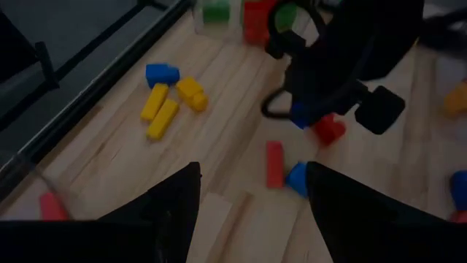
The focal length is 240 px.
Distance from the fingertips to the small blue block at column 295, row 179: 25.3 cm.
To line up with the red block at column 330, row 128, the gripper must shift right.
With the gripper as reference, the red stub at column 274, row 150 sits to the right.
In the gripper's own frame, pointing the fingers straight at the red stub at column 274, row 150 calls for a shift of 5.3 cm to the right and 10.1 cm down.
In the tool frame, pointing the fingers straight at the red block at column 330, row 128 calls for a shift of 14.7 cm to the right and 7.1 cm down.
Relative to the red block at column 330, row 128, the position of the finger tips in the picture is lower.
